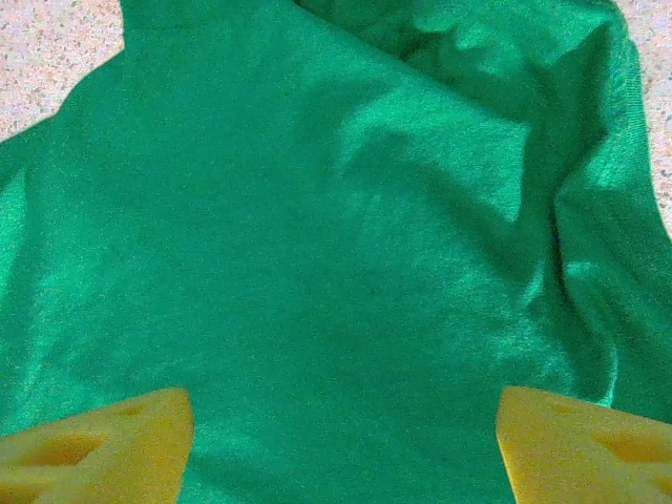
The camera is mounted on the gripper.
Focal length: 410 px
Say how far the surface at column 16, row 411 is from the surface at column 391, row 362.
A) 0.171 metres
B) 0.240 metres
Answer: B
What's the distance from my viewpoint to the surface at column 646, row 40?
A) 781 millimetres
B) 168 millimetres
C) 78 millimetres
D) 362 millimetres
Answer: B
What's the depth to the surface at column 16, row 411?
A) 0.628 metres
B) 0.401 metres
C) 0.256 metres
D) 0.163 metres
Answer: C
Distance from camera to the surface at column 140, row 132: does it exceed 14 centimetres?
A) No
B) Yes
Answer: B
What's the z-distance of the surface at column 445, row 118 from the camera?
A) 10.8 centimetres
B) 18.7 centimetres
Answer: B
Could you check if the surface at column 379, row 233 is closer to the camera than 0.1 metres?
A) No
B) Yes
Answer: A
